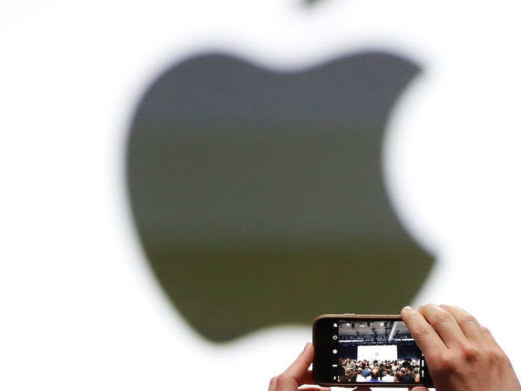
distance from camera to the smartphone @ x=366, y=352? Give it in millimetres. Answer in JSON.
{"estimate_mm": 784}
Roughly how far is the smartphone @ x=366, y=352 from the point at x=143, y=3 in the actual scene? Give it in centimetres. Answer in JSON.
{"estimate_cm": 55.0}
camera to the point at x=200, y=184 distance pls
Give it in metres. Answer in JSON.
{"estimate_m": 0.953}
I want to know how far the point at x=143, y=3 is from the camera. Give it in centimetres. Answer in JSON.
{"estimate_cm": 96.5}
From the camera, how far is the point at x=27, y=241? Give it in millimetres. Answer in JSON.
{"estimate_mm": 946}
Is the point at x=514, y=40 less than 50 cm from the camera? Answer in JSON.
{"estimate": false}
